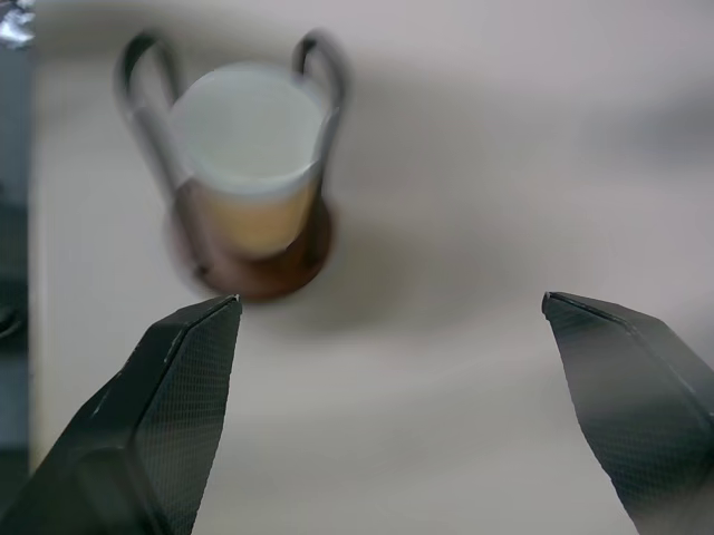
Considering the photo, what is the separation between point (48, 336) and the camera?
0.247 metres

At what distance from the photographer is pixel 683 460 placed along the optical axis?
0.062m

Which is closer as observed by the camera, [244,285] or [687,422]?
[687,422]

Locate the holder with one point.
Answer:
[259, 271]

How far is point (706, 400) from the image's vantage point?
0.060m

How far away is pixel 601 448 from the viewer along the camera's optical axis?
0.080 m

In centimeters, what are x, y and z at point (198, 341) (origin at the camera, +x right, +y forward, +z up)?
(-2.7, 7.6, -1.3)

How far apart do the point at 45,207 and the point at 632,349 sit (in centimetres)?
31.8

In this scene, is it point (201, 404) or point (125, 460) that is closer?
point (125, 460)

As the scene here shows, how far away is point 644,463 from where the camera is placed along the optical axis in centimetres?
6.9

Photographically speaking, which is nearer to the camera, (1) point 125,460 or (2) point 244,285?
(1) point 125,460

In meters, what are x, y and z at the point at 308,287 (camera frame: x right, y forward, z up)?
(-0.026, 0.269, -0.012)

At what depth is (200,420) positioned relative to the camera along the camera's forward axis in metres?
0.076

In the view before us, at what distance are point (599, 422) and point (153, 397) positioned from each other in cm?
7.7

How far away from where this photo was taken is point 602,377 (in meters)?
0.079

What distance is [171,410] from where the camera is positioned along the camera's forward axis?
0.214 ft
